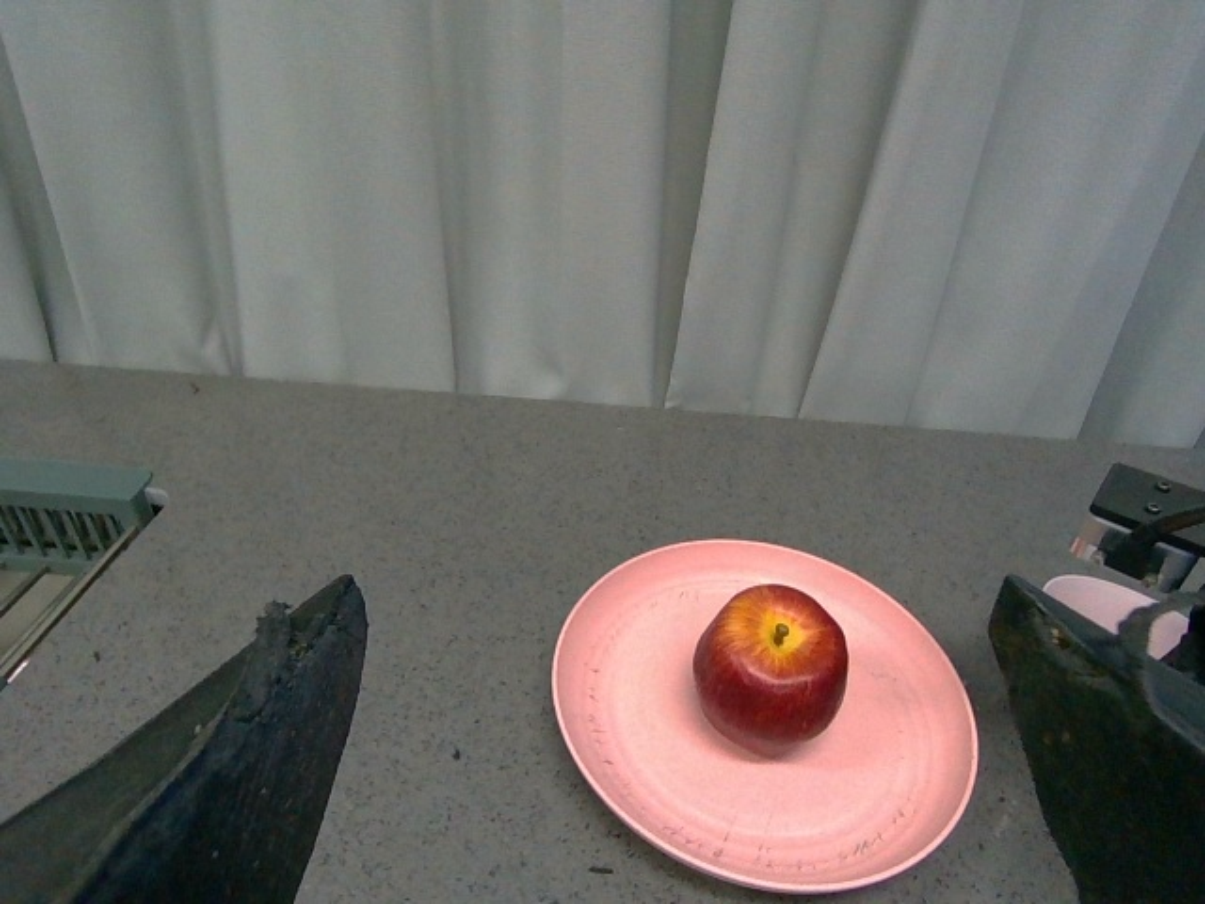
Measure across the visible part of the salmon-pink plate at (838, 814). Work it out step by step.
Actual span ~ 22.3 cm
Edges: (558, 647), (973, 785)
Apparent span = sqrt((973 - 558)**2 + (785 - 647)**2) = 437 px
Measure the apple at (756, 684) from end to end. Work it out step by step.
Actual span ~ 8.2 cm
Edges: (714, 726), (828, 613)
Apparent span = sqrt((828 - 714)**2 + (726 - 613)**2) = 161 px
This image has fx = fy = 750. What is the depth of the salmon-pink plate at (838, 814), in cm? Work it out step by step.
Distance = focal length * actual span / apparent span = 750 * 22.3 / 437 = 38.3 cm
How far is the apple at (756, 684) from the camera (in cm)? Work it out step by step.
Distance = focal length * actual span / apparent span = 750 * 8.2 / 161 = 38.2 cm
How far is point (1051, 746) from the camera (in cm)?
8.7
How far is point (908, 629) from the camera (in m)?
0.455
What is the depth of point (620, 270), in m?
0.658
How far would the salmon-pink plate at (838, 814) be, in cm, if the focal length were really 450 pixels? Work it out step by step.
Distance = focal length * actual span / apparent span = 450 * 22.3 / 437 = 23.0 cm
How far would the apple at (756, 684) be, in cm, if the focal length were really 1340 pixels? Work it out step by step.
Distance = focal length * actual span / apparent span = 1340 * 8.2 / 161 = 68.2 cm
